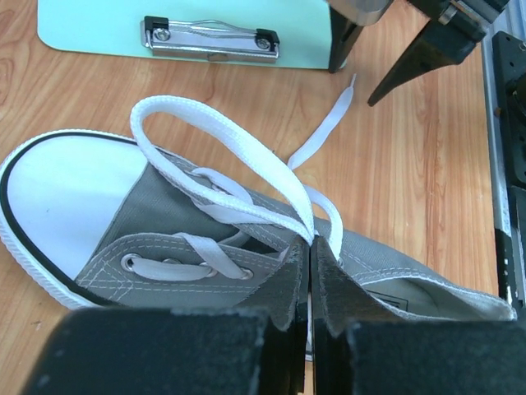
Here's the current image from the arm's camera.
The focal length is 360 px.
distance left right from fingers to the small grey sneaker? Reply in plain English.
Should be 8cm left.

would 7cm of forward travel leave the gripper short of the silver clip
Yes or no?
yes

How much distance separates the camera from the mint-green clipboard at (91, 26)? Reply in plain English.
23cm from the camera.

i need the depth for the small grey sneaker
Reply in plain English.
Somewhere near 16cm.

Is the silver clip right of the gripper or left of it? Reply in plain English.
Left, as far as I can tell.

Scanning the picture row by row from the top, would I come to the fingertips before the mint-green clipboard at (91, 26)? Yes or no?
No.

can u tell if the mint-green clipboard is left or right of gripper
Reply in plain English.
I'm going with left.

